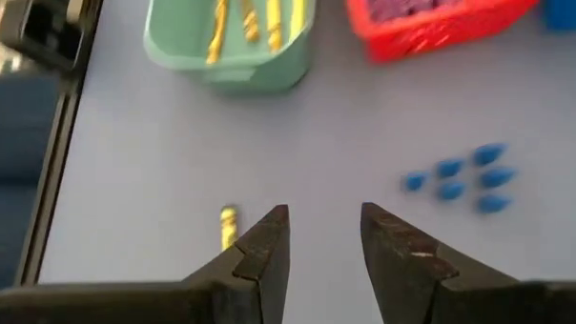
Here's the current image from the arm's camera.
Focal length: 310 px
Would the single yellow crayon at (229, 227) remain out ahead of the end effector after it moves 4 cm forward? Reply YES or NO.
=> YES
How far do I need to slide sideways to line up with the single yellow crayon at (229, 227)? Give it in centimetres.
=> 5.6 to the left
Gripper vs the single yellow crayon at (229, 227) in the camera picture: move up or move down to point straight at it?
=> down
